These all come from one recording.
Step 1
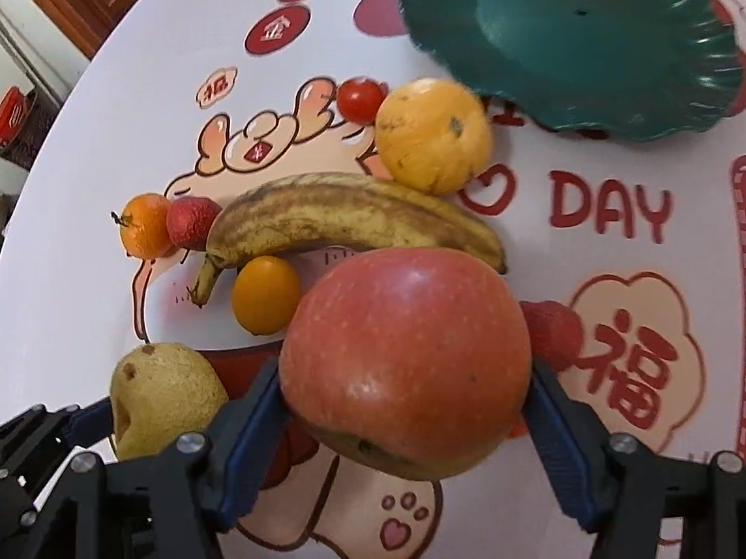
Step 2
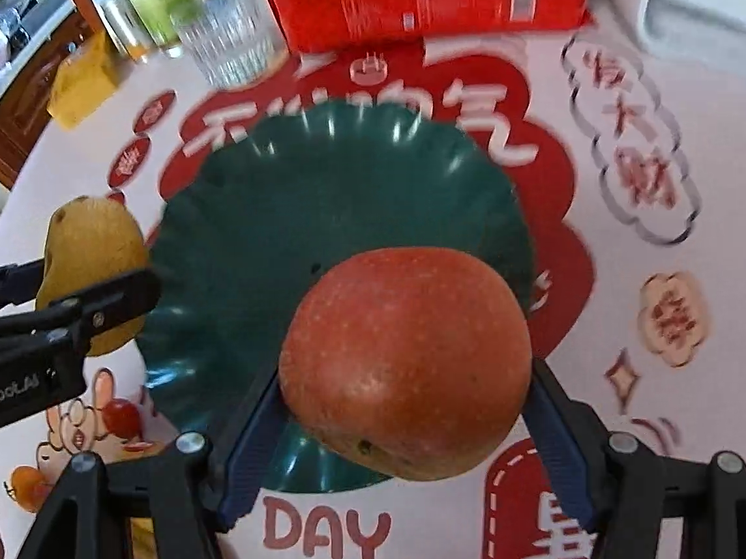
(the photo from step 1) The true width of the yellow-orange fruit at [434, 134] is 5.0 cm.
